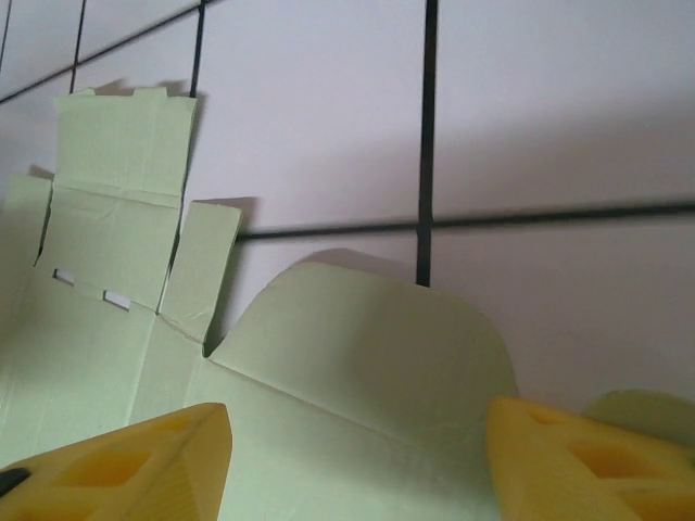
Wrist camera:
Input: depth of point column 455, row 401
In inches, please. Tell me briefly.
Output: 3.9 inches from the camera.
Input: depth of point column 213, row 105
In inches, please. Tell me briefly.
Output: 6.4 inches from the camera.
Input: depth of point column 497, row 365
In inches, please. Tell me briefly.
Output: 3.8 inches from the camera.
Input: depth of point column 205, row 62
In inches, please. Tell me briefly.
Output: 6.7 inches from the camera.
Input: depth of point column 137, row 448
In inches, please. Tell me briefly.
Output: 2.8 inches from the camera.
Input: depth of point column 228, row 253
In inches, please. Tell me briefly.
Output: 5.8 inches from the camera.
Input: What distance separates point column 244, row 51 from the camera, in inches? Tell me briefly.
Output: Close to 6.2 inches.
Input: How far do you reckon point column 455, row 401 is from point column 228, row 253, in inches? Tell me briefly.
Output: Estimated: 3.5 inches.
